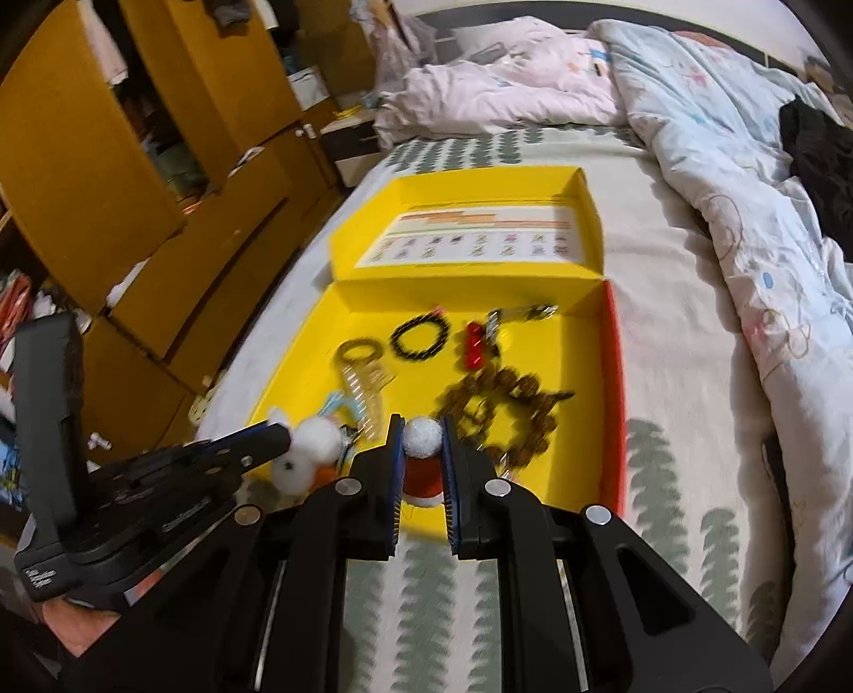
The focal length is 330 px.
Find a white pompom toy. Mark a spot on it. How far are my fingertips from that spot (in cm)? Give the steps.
Where the fingertips would meet: pixel (423, 434), depth ≈ 12.9 cm
White pompom toy: pixel (421, 434), depth ≈ 10.5 cm
Forward = object depth − fingertip depth = 10.5 − 12.9 = -2.4 cm
Right of the fingertips ≈ -0.1 cm
Down from the fingertips ≈ -0.7 cm
Distance = √(forward² + right² + down²) = √((-2.4)² + (-0.1)² + (-0.7)²) = 2.5 cm
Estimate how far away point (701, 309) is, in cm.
27.9
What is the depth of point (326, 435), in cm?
19.8
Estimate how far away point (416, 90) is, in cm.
70.8
